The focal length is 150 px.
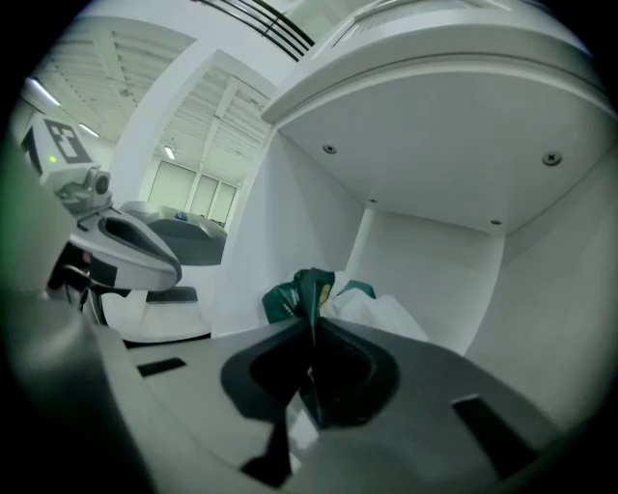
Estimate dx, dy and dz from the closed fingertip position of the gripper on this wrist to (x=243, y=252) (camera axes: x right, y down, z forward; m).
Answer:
(-0.062, -0.047, 0.034)

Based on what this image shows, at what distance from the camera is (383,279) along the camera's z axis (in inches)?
9.94

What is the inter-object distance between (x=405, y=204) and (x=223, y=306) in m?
0.28

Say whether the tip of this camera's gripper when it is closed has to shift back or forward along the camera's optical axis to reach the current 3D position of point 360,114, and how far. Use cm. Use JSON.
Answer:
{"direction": "back", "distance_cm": 2.6}

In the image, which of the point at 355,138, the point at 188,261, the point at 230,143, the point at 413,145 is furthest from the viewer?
the point at 230,143

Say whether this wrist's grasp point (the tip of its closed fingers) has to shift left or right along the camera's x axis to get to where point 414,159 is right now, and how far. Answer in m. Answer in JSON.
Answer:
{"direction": "right", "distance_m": 0.099}

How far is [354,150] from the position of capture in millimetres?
126

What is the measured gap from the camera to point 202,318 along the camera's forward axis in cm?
42.5

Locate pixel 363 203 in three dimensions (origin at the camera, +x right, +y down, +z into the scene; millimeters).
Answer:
(99, -81, 262)

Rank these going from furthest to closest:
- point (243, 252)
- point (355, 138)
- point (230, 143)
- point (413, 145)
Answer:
point (230, 143), point (243, 252), point (355, 138), point (413, 145)

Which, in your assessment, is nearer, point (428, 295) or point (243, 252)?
point (243, 252)

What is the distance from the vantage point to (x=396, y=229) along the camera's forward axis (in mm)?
250

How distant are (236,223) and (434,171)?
0.20 m

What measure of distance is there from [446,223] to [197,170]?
606.7 centimetres

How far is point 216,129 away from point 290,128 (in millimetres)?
3227

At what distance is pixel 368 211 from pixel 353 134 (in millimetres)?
200

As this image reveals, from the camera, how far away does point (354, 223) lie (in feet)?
0.88

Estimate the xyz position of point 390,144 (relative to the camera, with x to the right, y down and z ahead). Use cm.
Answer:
(6.6, -8.5, 9.9)

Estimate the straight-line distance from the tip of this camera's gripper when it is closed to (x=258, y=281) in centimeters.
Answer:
7.7

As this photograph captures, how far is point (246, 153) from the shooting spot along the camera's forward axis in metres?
2.90

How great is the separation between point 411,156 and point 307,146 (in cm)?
10.5

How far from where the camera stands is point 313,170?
167mm

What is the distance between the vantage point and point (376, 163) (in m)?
0.13

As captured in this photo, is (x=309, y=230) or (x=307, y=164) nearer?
(x=307, y=164)

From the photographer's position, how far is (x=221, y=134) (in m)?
2.19

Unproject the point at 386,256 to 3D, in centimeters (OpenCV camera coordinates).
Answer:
(14.1, 1.9, 25.6)

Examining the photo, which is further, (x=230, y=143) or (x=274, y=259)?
(x=230, y=143)
